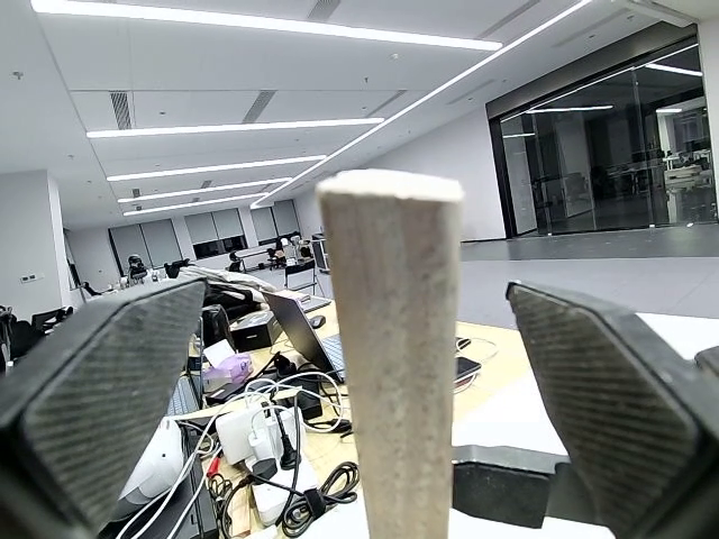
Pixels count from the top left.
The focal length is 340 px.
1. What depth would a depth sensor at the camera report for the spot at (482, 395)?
67.4 centimetres
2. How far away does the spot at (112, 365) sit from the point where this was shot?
5.7 centimetres
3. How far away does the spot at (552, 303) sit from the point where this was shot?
7.1 centimetres
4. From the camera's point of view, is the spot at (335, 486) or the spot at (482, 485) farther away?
the spot at (335, 486)
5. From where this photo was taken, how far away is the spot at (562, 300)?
7.0 centimetres
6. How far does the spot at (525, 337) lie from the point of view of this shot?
8.1 centimetres
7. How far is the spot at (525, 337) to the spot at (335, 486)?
52.2 centimetres
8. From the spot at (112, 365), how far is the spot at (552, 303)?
8.3 centimetres
